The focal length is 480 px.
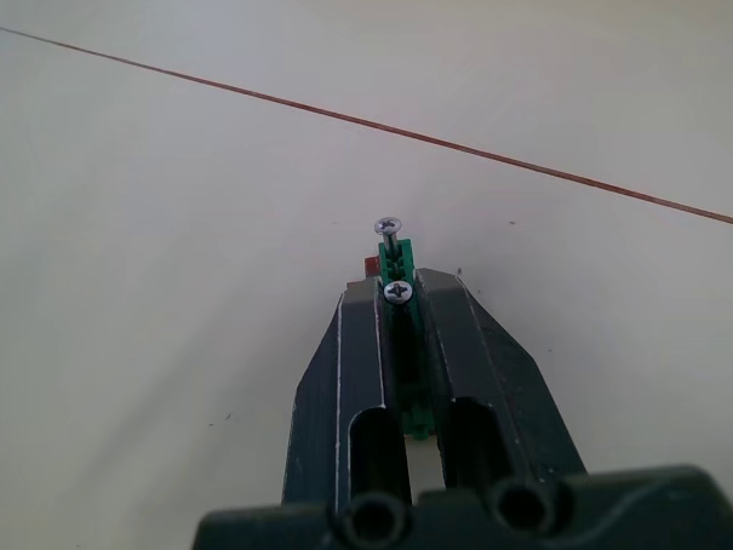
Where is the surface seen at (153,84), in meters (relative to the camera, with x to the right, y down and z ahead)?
(-0.090, -0.081, 0.195)

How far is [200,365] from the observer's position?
0.375 ft

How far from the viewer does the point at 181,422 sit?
0.348ft

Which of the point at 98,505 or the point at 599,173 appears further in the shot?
the point at 599,173

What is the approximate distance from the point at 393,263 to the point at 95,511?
80 mm

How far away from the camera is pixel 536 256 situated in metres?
0.126

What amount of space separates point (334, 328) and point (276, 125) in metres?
0.115

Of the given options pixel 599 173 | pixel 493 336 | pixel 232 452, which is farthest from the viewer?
pixel 599 173

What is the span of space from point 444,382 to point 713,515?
32 millimetres

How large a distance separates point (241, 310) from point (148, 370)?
0.026 metres

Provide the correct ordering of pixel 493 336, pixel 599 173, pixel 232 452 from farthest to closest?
pixel 599 173, pixel 232 452, pixel 493 336

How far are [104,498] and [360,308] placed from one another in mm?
68

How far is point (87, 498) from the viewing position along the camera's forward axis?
0.096 meters

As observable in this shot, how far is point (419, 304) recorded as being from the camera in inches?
3.47

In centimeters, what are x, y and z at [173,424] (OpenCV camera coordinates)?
(-4.3, 3.4, 10.6)

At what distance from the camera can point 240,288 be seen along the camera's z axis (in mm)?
127

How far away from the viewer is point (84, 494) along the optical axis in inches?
3.82

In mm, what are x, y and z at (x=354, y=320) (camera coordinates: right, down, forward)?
(-2, 7, 79)

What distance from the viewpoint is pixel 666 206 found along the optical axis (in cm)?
13.7

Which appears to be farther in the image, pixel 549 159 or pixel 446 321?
pixel 549 159

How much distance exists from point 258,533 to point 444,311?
0.136 feet

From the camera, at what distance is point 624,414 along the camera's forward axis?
9.9cm

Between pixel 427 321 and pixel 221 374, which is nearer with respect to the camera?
pixel 427 321
